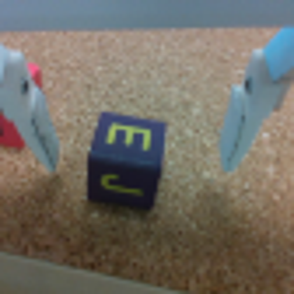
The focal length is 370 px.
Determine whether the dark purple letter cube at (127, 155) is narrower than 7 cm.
Yes

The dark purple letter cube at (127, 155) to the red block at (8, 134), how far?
7.6 cm

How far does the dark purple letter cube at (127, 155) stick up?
3.5 cm

